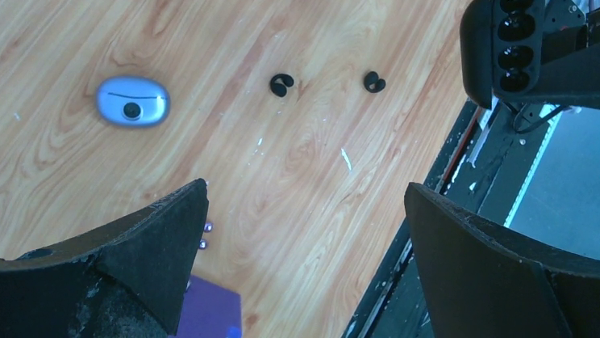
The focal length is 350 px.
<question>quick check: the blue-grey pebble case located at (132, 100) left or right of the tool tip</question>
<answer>Left.</answer>
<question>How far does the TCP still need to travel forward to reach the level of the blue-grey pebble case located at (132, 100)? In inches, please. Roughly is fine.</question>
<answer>6 inches.</answer>
